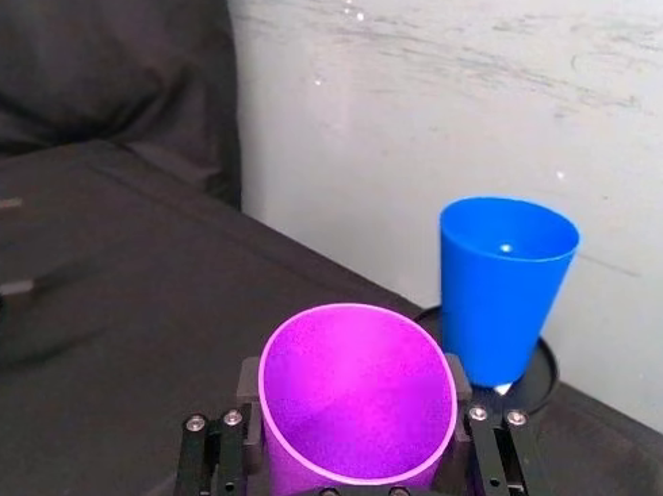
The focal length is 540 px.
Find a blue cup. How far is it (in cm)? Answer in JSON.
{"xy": [504, 284], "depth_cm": 22.8}
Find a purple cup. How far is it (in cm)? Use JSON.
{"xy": [353, 403], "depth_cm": 17.1}
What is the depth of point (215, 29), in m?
0.808
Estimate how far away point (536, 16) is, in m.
0.570
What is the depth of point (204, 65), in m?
0.802
